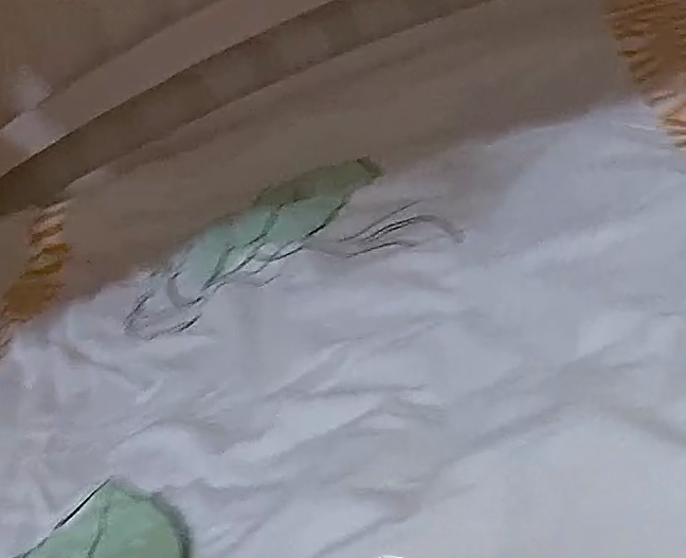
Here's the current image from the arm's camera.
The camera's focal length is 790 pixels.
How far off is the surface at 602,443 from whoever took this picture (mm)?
Looks like 267 millimeters.
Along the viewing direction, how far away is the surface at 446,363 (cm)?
Roughly 38.3 centimeters.
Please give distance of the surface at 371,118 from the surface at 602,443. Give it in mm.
I'd say 688 millimeters.
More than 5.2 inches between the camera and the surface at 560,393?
Yep.
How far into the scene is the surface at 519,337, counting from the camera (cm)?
It's roughly 37.1 centimeters from the lens.
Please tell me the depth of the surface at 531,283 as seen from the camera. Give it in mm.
412 millimeters.
